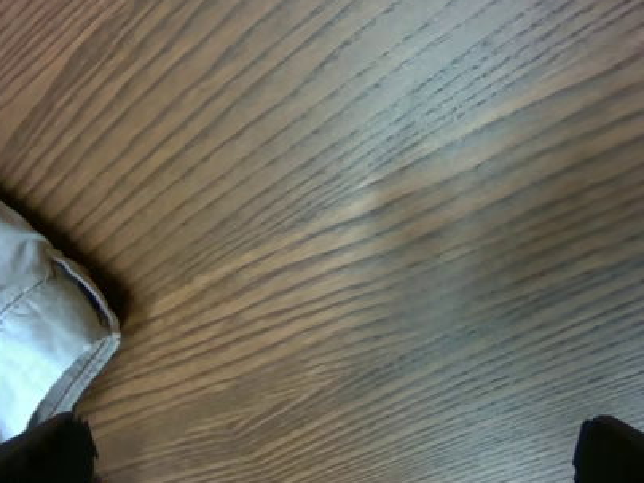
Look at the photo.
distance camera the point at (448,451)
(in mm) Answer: The camera is 230 mm from the point at (448,451).
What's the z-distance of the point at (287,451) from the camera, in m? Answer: 0.259 m from the camera.
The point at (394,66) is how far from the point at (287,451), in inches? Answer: About 7.4 in, straight-line.
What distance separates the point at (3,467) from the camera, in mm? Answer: Maybe 71 mm.
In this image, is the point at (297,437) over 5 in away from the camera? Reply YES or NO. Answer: YES
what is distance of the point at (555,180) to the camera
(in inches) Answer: It's 7.5 in away.
